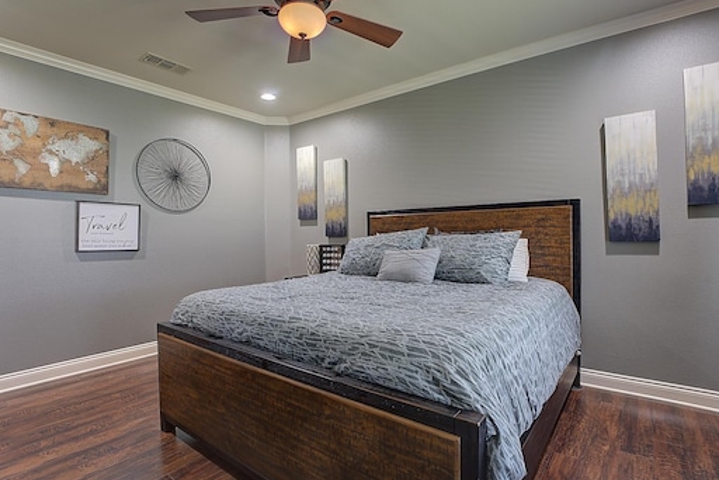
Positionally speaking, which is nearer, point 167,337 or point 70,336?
point 167,337

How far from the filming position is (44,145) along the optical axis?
10.6 ft

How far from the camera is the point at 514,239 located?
8.89 ft

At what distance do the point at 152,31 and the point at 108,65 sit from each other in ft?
2.79

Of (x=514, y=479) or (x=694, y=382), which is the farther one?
(x=694, y=382)

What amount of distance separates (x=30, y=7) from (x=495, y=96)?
3.38m

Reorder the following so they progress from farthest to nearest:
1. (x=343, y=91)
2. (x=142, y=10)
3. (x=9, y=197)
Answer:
(x=343, y=91) > (x=9, y=197) > (x=142, y=10)

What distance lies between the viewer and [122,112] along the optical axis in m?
3.67

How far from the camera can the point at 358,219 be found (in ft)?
13.8

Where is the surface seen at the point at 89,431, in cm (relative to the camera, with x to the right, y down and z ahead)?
(-159, 114, 235)

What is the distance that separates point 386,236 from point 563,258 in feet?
4.65

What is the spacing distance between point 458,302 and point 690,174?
1.86m

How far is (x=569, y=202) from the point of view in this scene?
110 inches

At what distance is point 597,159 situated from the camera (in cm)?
270

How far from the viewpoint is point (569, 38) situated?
277cm

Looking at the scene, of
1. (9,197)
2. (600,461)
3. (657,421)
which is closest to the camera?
(600,461)

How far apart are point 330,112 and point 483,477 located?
4.05 meters

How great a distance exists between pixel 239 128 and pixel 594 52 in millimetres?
3732

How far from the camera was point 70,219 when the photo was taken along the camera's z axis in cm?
339

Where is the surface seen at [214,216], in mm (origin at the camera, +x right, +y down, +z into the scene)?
(-1625, -265, 4368)

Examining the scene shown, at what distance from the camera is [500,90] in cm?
315

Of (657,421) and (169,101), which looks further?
(169,101)

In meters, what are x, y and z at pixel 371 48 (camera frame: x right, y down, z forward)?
(0.11, -1.54, 3.02)
